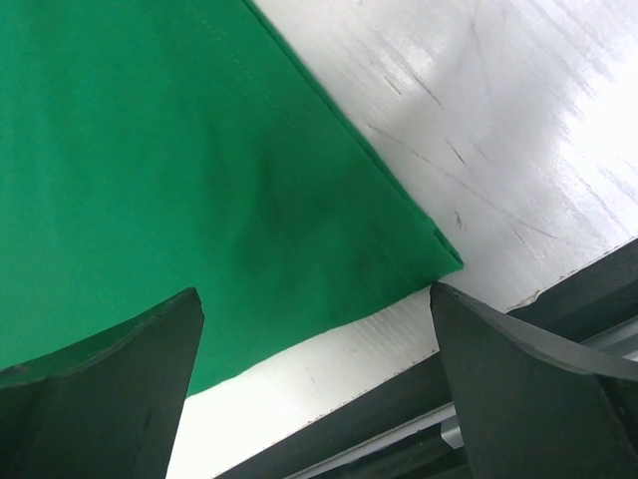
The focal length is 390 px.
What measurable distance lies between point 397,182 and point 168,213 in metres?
0.107

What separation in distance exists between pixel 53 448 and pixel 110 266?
163 mm

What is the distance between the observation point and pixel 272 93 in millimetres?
142

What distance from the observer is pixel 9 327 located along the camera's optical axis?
0.271 m

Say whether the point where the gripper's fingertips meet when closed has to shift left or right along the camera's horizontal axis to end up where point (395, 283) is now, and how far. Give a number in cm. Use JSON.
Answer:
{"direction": "right", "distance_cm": 3.1}

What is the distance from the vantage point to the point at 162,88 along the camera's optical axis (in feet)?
0.508

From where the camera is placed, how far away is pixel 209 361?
0.215m

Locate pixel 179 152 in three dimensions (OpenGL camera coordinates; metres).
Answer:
(-0.060, 0.039, -0.165)

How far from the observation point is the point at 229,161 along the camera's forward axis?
6.18 inches

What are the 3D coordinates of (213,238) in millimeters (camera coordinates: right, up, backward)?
(-49, 3, -179)

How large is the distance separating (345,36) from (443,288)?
3.56 inches

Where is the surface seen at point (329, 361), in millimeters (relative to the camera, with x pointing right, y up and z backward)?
(4, -58, -193)

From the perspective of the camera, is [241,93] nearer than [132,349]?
No

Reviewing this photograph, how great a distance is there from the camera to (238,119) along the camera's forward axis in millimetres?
148

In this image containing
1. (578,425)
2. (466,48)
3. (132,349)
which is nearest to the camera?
(578,425)

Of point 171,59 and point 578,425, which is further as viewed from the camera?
point 171,59

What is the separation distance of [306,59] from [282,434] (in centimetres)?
20.2

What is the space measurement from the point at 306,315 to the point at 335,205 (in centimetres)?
5.7

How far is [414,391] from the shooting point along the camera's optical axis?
0.191 m

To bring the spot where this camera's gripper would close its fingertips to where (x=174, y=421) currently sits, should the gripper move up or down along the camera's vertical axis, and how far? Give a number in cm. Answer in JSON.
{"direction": "down", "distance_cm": 3.7}

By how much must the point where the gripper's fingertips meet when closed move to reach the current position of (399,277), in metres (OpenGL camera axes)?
(0.032, 0.004, -0.006)

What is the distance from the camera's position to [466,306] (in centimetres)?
11.5

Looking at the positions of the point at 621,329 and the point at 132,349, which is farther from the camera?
the point at 621,329

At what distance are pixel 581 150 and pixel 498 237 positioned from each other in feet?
0.123

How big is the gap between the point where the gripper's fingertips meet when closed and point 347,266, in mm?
19

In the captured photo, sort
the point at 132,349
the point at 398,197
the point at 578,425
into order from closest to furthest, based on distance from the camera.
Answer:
the point at 578,425
the point at 132,349
the point at 398,197

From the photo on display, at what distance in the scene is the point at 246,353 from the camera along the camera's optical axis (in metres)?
0.204
